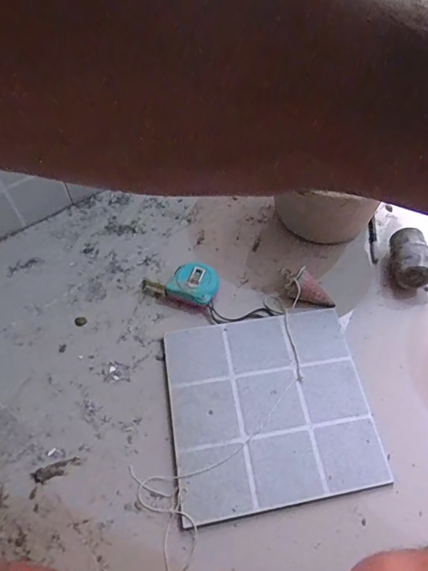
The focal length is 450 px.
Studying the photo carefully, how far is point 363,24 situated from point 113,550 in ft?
1.742

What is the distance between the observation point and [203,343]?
2.062ft

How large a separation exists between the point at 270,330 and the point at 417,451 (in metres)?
0.247

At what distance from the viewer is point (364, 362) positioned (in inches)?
23.82

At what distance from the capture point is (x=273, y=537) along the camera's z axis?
490 mm

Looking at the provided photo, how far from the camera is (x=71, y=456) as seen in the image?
0.560 m

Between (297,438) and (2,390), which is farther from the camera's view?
(2,390)

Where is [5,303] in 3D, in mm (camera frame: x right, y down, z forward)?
(-293, 28, 688)

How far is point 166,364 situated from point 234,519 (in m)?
0.215

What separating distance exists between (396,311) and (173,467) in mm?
390

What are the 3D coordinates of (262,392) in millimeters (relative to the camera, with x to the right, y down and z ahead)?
(65, 140, 583)

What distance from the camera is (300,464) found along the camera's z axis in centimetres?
52.8

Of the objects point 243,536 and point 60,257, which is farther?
point 60,257

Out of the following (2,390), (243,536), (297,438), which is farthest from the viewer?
(2,390)

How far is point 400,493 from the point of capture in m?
0.508

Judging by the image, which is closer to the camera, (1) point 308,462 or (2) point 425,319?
(1) point 308,462

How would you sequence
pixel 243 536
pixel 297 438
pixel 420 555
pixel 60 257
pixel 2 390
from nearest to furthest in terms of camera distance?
pixel 420 555
pixel 243 536
pixel 297 438
pixel 2 390
pixel 60 257

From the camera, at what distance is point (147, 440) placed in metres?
0.562

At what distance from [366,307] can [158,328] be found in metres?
0.306

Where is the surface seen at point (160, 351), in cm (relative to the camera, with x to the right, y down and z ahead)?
(-7.1, 9.3, 63.6)

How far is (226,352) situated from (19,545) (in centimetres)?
31.4

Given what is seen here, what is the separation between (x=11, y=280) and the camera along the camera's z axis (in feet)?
2.328

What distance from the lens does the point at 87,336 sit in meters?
0.656
